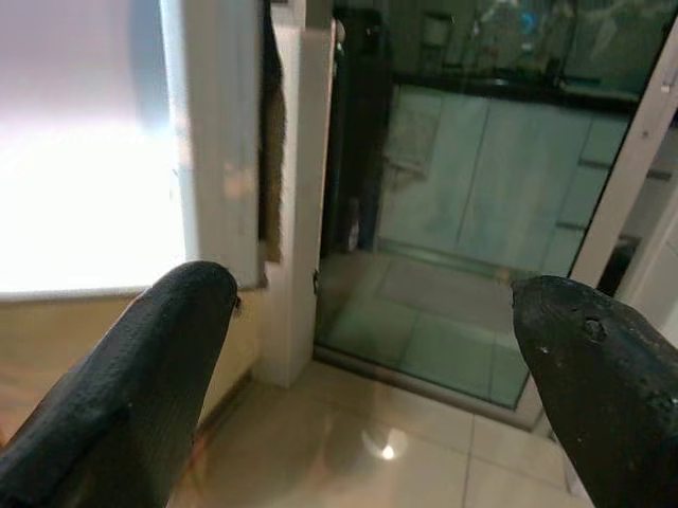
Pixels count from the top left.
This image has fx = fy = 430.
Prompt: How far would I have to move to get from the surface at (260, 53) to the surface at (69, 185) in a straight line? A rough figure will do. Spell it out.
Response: Seventeen centimetres.

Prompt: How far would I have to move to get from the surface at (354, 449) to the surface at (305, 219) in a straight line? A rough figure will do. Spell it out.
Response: Fifty-two centimetres.

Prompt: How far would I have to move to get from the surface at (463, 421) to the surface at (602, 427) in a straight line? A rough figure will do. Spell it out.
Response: One hundred five centimetres.

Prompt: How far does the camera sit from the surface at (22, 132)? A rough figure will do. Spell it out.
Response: Twenty-nine centimetres.

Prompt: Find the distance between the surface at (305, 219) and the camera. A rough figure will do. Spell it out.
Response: Ninety-one centimetres.

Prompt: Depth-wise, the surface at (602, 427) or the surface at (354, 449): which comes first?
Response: The surface at (602, 427).

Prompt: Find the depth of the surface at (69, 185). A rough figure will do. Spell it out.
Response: Thirty-one centimetres.

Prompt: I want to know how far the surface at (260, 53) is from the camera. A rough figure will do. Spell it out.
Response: Twenty-nine centimetres.

